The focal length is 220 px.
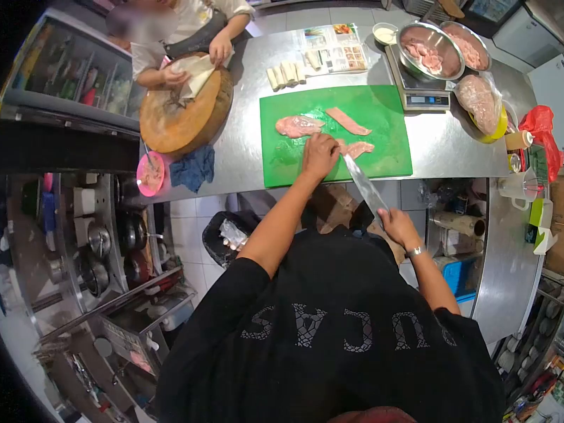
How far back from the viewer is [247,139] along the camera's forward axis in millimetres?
649

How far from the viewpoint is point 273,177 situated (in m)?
0.626

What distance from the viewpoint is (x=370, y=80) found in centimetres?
54.6

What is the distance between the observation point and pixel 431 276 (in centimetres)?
38.9

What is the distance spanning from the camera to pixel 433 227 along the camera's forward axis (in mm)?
1133

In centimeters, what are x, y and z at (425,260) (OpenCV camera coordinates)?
(32.9, 11.5, 41.3)

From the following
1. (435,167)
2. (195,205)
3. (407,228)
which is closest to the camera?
(407,228)

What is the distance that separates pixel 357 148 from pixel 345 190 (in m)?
0.832

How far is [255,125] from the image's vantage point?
2.090ft

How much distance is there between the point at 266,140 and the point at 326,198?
0.872 m

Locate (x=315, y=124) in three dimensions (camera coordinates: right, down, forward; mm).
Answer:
(93, -251, 587)

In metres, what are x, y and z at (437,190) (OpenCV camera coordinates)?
(0.947, -0.133, 1.082)

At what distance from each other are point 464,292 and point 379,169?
106.7 cm

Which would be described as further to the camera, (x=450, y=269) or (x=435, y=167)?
(x=450, y=269)

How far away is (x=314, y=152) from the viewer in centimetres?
52.4

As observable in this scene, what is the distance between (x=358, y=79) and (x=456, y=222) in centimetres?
88.8

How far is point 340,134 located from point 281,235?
1.132ft

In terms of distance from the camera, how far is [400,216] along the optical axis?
48.0cm

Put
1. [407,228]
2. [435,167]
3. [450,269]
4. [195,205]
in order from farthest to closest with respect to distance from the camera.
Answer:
[195,205] → [450,269] → [435,167] → [407,228]

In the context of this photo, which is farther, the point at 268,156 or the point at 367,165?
the point at 268,156

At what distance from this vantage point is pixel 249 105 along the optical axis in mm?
640

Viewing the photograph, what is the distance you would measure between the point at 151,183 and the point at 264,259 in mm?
592

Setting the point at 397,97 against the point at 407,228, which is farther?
the point at 397,97
